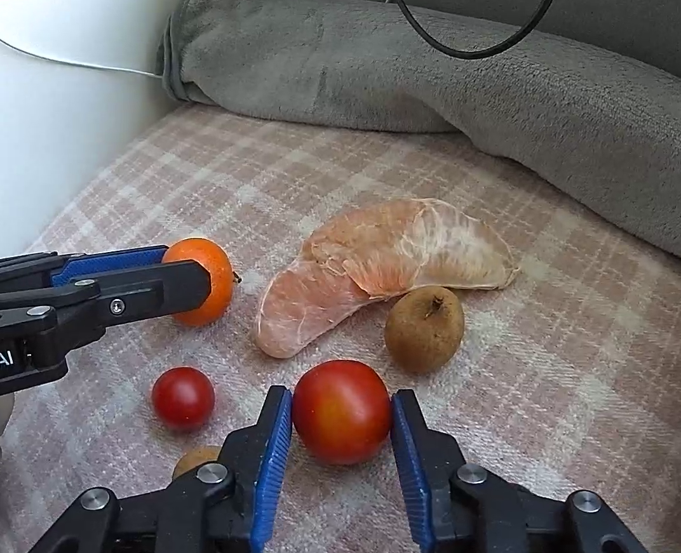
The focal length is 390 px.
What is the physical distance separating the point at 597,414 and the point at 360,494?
0.089 meters

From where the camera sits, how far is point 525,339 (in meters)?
0.134

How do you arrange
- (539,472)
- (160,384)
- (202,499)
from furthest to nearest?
(160,384) → (539,472) → (202,499)

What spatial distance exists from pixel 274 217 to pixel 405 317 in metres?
0.100

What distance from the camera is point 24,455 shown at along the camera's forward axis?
13.3cm

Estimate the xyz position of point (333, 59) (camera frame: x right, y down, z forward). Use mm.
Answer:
(-4, -134, 214)

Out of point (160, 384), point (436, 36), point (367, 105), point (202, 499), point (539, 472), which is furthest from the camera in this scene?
point (367, 105)

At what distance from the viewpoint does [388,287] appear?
0.144m

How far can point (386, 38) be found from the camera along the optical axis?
191mm

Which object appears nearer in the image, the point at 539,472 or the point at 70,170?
the point at 539,472

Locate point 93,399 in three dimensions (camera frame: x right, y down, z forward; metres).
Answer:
(-0.114, 0.055, 0.147)

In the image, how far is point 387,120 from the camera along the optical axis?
21.5 centimetres

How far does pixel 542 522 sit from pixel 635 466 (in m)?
0.072

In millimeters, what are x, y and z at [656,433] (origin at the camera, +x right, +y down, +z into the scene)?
(117, 56, 100)

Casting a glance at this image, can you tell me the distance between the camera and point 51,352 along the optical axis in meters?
0.077

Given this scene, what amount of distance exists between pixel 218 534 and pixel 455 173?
0.185m

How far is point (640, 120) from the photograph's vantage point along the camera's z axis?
4.72 inches

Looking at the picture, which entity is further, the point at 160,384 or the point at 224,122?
the point at 224,122

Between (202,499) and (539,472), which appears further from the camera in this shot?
(539,472)

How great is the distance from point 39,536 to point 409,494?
0.168 metres

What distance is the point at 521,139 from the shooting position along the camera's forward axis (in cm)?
16.5

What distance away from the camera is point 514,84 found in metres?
0.151

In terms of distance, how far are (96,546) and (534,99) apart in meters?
0.209
